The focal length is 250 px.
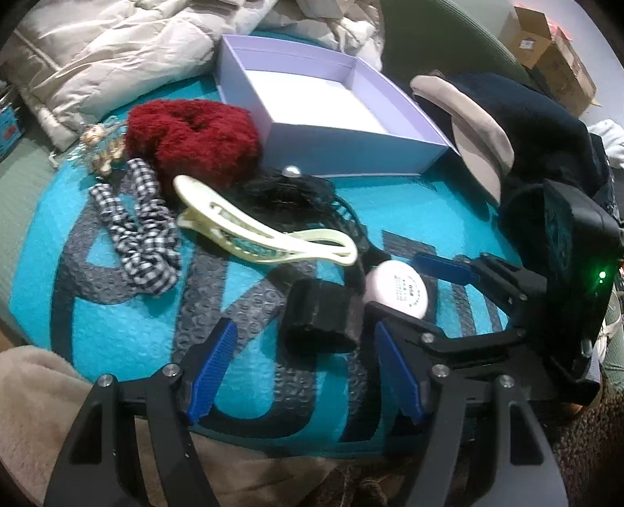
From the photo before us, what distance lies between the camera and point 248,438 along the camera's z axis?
110 mm

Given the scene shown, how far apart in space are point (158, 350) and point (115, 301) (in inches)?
1.57

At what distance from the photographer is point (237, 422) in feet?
0.36

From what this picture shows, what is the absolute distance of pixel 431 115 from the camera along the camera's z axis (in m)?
0.33

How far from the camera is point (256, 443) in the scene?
0.368ft

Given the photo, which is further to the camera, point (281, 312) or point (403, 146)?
point (403, 146)

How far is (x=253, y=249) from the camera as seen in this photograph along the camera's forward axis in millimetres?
152

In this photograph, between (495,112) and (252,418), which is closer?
(252,418)

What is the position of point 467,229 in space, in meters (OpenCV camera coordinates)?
(0.209, -0.031, 0.282)

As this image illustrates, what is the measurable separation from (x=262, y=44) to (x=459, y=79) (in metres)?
0.45

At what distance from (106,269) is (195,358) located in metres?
0.09

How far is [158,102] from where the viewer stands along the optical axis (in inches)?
4.98

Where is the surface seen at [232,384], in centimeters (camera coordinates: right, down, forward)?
(-4.3, 7.1, 11.5)

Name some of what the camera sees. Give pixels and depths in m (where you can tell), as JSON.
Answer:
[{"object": "small gold hair clip", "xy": [102, 147]}, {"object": "beige fleece", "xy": [26, 395]}, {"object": "empty lilac box", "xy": [349, 131], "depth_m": 0.169}, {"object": "checked scrunchie", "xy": [139, 231], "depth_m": 0.112}, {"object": "beige brim", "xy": [478, 128], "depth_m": 0.255}, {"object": "cream hair clip", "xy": [262, 231], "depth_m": 0.145}]

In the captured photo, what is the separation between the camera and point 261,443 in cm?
11.3

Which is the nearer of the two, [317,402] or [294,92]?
[317,402]

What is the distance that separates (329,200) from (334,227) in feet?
0.09

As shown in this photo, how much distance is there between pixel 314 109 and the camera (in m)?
0.27
